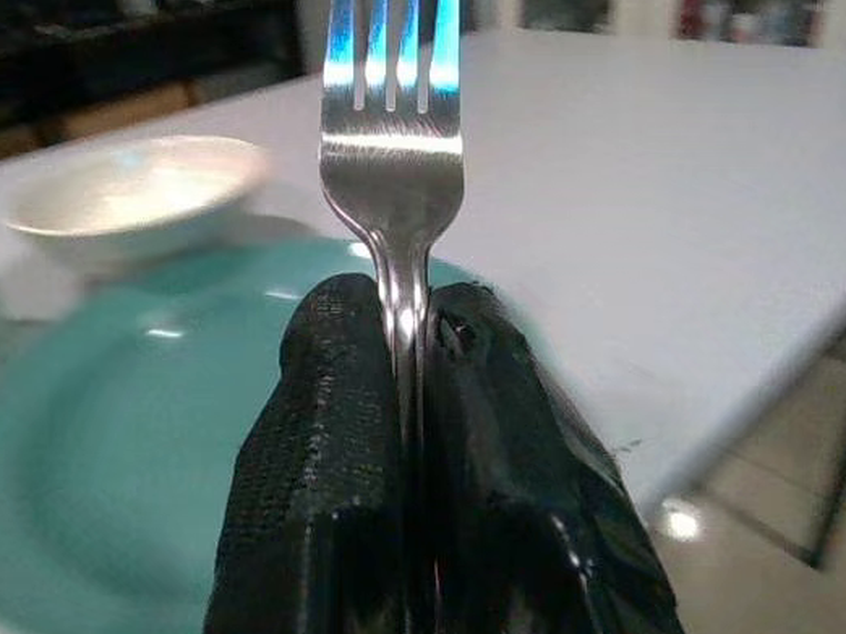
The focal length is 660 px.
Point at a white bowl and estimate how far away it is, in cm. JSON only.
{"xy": [122, 206], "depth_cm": 44.5}
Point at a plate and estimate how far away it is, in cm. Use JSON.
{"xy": [89, 471], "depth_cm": 26.0}
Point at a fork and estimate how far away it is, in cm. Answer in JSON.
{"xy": [393, 141], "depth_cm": 11.5}
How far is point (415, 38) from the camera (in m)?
0.124
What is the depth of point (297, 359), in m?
0.075
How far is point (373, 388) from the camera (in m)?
0.067
